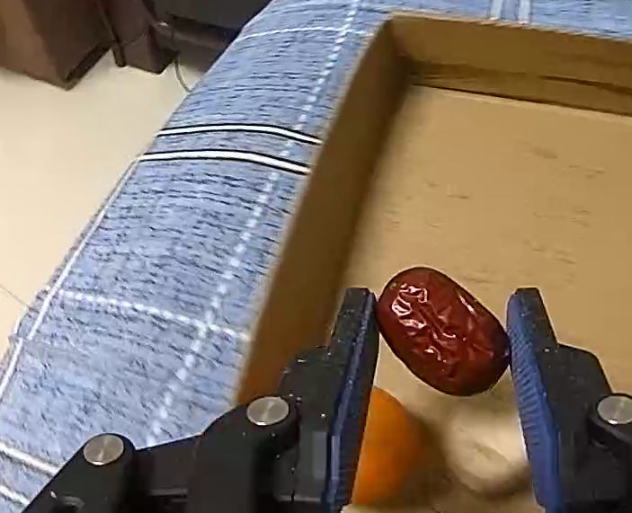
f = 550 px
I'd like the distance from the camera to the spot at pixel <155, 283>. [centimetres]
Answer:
20 centimetres
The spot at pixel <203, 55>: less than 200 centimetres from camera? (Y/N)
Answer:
Y
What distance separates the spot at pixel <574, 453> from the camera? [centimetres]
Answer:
7 centimetres
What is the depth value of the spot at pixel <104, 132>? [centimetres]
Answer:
132 centimetres
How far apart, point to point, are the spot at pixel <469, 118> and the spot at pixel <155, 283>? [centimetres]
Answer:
14 centimetres
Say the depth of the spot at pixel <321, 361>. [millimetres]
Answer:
101 millimetres
